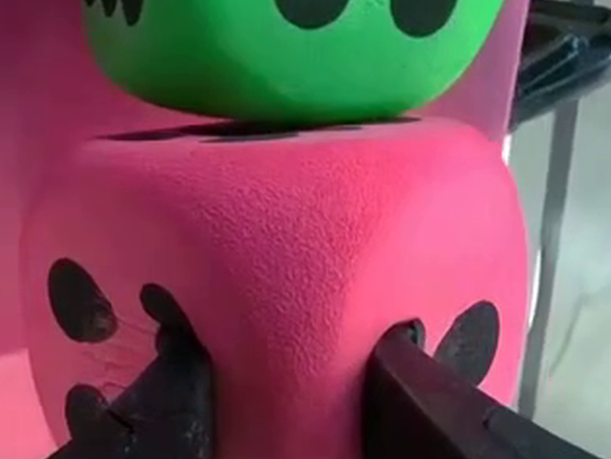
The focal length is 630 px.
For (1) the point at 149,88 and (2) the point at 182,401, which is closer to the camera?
(2) the point at 182,401

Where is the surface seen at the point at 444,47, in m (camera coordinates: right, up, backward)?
(0.026, 0.035, -0.127)

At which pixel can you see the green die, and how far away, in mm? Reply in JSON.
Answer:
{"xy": [276, 4], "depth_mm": 110}

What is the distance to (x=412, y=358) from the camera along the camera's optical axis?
0.092 metres

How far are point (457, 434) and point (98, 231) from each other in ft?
0.220

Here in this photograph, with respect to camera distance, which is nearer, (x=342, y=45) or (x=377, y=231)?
(x=377, y=231)

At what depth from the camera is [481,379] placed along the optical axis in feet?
0.409

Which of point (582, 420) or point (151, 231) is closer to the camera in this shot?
point (151, 231)

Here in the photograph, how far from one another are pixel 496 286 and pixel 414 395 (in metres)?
0.049

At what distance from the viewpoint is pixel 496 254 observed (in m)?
0.120

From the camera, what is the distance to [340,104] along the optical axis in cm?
12.1

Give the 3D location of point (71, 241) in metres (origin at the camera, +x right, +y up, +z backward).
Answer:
(-0.043, -0.002, -0.112)

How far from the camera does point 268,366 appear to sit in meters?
0.089

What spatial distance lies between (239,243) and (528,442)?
45mm

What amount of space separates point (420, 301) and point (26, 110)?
0.411 ft

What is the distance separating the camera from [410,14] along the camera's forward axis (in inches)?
4.73

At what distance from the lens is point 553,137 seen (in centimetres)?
162.8

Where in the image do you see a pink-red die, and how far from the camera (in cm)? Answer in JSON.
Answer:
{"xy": [276, 258], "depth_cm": 9.0}

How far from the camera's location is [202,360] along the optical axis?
8.9cm
